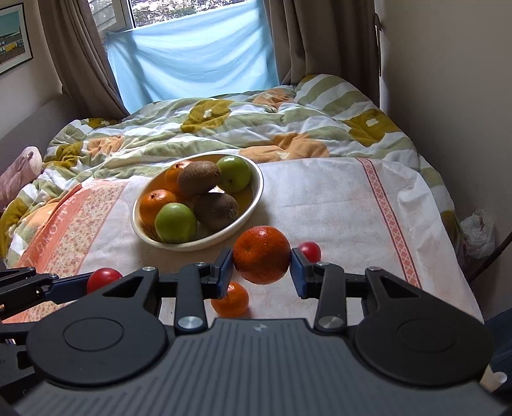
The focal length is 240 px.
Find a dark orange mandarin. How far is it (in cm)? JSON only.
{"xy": [262, 252], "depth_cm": 13.1}
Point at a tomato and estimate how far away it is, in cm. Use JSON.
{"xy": [104, 276], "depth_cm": 13.3}
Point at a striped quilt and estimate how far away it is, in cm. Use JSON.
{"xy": [322, 116], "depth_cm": 83.2}
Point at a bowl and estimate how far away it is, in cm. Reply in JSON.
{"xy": [148, 234], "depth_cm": 29.7}
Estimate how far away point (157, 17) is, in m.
1.17
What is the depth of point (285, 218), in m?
0.32
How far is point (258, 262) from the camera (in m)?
0.13
